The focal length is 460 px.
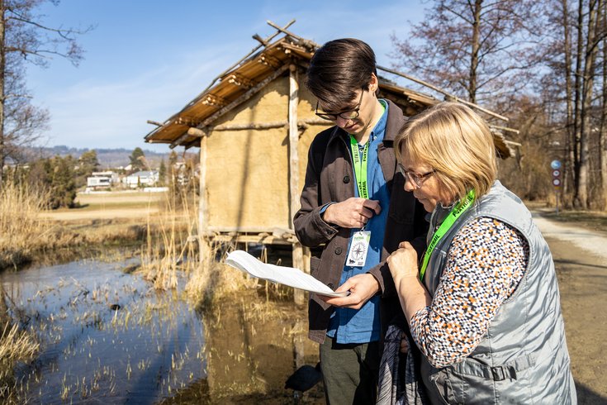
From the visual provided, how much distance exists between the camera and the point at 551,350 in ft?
4.76

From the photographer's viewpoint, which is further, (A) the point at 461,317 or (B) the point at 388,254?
(B) the point at 388,254

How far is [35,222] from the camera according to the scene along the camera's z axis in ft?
46.8

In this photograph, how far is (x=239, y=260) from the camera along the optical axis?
1.70 meters

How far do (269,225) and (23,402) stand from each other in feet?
16.5

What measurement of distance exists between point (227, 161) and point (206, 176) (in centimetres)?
56

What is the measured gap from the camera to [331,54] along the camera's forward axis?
189 centimetres

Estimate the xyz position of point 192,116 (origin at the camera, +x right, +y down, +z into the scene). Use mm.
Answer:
(-2150, -1676, 8914)

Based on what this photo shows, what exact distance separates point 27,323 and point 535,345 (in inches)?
306

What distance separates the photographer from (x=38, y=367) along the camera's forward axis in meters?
5.56

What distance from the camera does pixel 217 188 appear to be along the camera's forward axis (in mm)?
9344

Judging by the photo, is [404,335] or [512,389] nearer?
[512,389]

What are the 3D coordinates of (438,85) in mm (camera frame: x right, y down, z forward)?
(4343, -3770, 14805)

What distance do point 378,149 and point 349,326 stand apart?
811 millimetres

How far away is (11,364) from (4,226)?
892 cm

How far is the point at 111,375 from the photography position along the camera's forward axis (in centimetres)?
535

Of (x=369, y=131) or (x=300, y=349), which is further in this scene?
(x=300, y=349)

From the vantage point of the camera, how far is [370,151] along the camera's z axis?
2.16m

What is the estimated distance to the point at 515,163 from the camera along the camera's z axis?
29.9 meters

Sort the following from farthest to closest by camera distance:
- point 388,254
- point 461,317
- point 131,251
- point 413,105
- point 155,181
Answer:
1. point 131,251
2. point 155,181
3. point 413,105
4. point 388,254
5. point 461,317

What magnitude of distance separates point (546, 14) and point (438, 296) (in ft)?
67.9

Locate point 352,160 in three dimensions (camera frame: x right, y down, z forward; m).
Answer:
(0.23, -0.20, 2.18)

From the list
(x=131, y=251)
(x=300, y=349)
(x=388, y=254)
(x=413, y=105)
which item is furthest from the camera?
(x=131, y=251)
